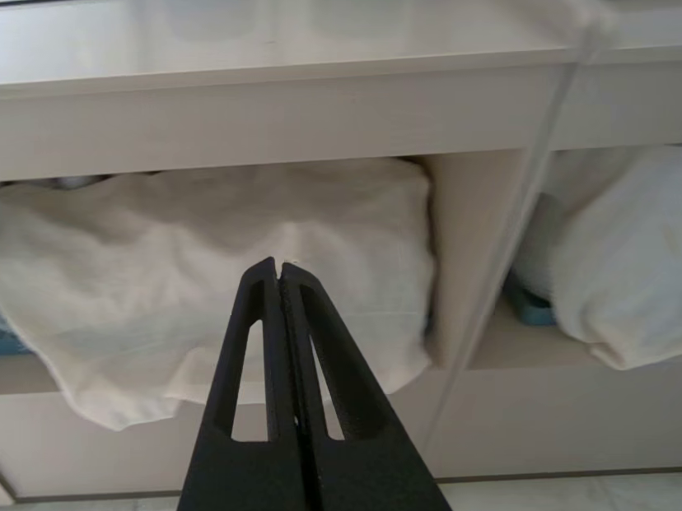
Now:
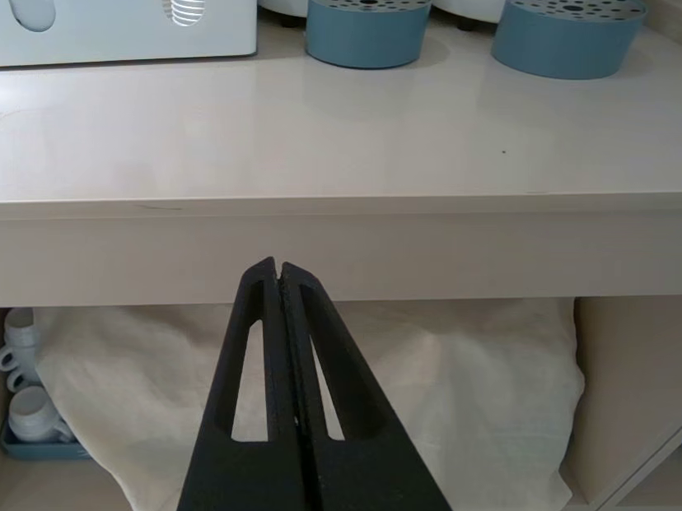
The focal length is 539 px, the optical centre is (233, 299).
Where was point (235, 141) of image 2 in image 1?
[77, 47]
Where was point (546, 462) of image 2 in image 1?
[407, 335]
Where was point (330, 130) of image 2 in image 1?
[153, 37]
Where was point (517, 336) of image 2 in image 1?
[370, 225]
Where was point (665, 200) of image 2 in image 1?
[379, 67]
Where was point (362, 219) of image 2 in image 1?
[159, 93]
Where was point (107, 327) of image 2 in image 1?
[31, 234]
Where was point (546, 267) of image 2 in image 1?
[313, 130]
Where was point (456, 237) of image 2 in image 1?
[234, 105]
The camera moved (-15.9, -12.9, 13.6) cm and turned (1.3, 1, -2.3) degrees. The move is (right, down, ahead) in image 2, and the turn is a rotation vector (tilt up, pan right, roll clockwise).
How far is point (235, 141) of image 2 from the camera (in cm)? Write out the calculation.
Match in image 1: (77, 47)
Lens distortion: small
With the camera's turn undone = (77, 47) rotated by (-1.3, -1, 2.3) degrees = (78, 54)
Parallax in x = 78 - 235 = -157 px
Pixels from centre = 78 - 233 = -155 px
Depth = (focal length * move right - pixels from centre * move ahead) / parallax = (539 * (-15.9) - (-155) * 13.6) / (-157) = (-8570.1 - (-2108)) / (-157) = -6462.1 / (-157) = 41.2 cm
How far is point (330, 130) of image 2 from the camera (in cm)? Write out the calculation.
Match in image 1: (153, 37)
Lens distortion: small
With the camera's turn undone = (153, 37) rotated by (-1.3, -1, 2.3) degrees = (155, 48)
Parallax in x = 155 - 330 = -175 px
Pixels from centre = 155 - 233 = -78 px
Depth = (focal length * move right - pixels from centre * move ahead) / parallax = (539 * (-15.9) - (-78) * 13.6) / (-175) = (-8570.1 - (-1060.8)) / (-175) = -7509.3 / (-175) = 42.9 cm
